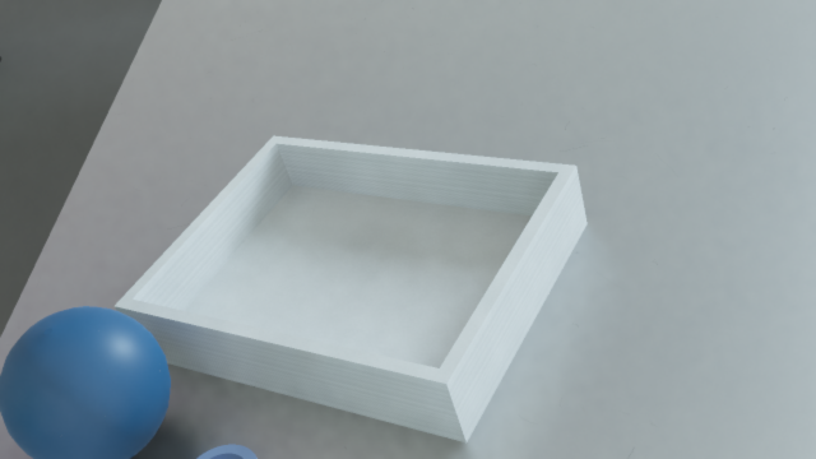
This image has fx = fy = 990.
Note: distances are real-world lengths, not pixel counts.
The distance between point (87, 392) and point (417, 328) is 135 mm.
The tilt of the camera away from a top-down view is 53 degrees.
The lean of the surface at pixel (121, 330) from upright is 40 degrees.
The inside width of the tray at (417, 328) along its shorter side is 118 mm.
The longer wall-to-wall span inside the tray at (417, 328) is 158 mm.
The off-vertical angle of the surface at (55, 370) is 56 degrees.
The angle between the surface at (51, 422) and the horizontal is 64 degrees.
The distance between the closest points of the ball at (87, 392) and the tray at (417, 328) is 10 mm.
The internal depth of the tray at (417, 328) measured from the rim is 28 mm.
